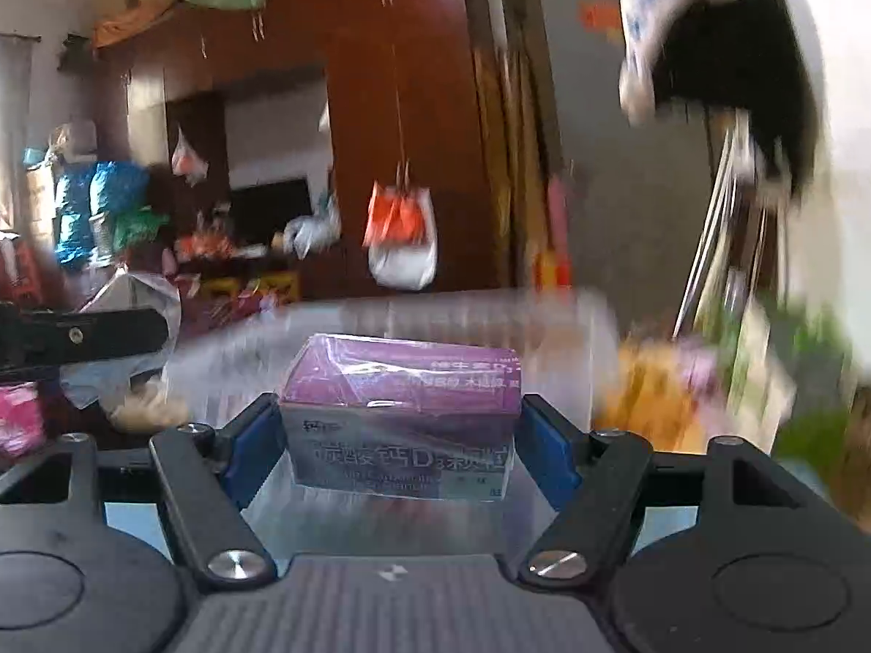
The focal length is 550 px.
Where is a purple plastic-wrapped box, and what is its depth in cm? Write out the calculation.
Location: (377, 415)
Opposite edges: (281, 408), (514, 427)
Size in pixels = √((514 - 281)² + (427 - 408)²) = 234 px
Physical size ≈ 5.3 cm
Distance from the camera = focal length × physical size / size in pixels = 550 × 5.3 / 234 = 12.5 cm
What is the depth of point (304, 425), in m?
0.12
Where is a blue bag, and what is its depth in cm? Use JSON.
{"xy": [116, 184], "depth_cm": 299.3}
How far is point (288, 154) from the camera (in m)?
3.29
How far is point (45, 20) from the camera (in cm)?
317.7
